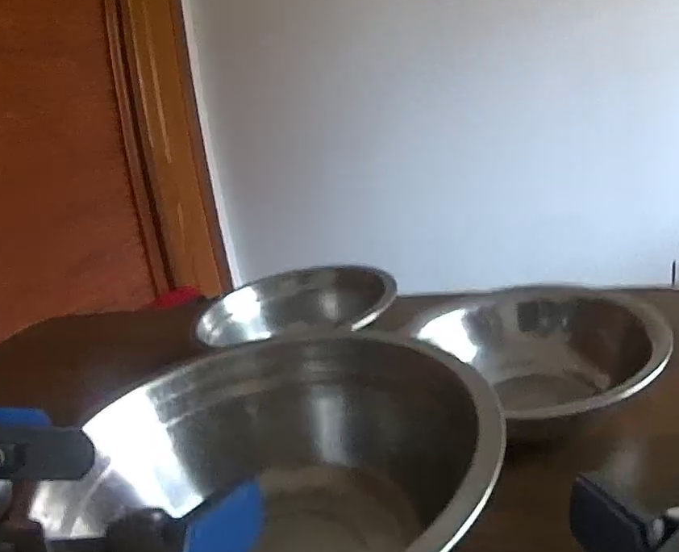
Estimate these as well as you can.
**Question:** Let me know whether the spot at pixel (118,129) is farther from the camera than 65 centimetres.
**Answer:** yes

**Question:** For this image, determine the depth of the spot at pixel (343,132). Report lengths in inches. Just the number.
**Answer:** 82.5

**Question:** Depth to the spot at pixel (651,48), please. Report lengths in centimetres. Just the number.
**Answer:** 154.5

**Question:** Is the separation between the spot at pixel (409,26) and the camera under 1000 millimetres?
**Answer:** no

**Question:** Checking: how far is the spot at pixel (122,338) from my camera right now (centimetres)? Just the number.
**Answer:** 47.0

